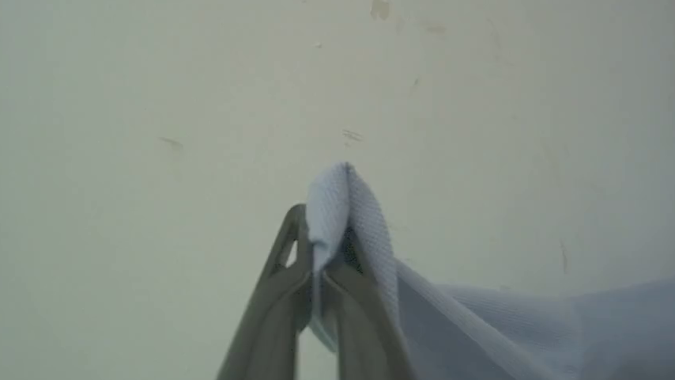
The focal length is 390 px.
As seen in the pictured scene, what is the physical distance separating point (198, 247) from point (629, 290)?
32.7 cm

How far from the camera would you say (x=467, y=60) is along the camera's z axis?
11.51 inches

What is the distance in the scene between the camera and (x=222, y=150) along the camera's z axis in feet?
0.954

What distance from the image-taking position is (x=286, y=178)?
28.4cm

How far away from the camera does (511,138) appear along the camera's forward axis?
0.937ft

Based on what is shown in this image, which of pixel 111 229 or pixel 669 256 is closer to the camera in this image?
pixel 111 229

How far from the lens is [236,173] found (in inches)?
11.22

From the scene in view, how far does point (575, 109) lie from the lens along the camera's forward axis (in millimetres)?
298

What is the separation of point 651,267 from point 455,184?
186mm

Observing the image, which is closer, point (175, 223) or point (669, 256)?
point (175, 223)

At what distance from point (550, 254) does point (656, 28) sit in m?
0.218

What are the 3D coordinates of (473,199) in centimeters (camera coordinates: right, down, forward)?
(9.6, 0.6, 27.9)

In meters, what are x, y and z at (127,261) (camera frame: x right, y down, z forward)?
(-0.142, 0.048, 0.265)

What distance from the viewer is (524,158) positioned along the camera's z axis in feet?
0.944

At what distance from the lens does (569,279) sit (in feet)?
0.977
